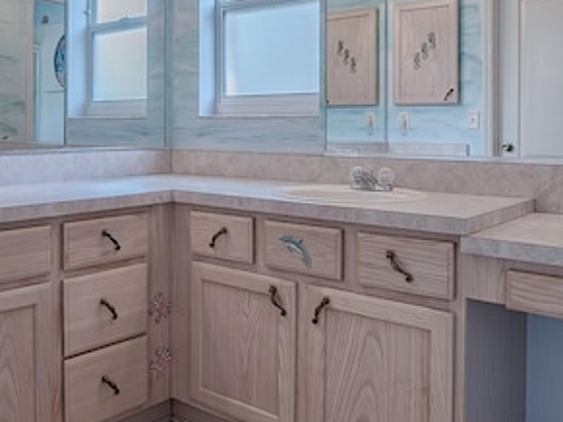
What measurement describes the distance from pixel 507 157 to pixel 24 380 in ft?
5.27

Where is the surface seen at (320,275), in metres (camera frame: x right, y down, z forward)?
(0.10, 0.18, 2.00)

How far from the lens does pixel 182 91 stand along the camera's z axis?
2.99m

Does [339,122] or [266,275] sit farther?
[339,122]

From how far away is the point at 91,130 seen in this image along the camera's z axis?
2.74 meters

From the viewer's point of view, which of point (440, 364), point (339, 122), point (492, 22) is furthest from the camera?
point (339, 122)

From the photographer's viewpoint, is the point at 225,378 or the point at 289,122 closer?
the point at 225,378

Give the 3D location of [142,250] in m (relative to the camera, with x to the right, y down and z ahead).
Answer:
(-0.48, 0.13, 2.26)

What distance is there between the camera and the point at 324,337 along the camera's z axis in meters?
2.02

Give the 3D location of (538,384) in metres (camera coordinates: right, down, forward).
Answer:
(0.77, 0.52, 2.23)

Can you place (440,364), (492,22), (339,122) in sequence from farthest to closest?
1. (339,122)
2. (492,22)
3. (440,364)

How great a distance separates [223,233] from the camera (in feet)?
7.21

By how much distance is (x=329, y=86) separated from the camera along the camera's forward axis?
102 inches

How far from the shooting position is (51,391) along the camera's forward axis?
2.00 m

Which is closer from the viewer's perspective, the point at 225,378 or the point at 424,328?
the point at 424,328

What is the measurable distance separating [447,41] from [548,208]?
0.60m

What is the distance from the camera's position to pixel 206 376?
7.63 ft

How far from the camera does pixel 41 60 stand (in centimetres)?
249

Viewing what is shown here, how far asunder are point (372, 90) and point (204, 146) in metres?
0.85

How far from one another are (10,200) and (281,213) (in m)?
0.82

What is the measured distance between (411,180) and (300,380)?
77 cm

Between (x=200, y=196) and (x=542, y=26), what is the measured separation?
117 centimetres

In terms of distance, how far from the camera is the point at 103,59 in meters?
2.78
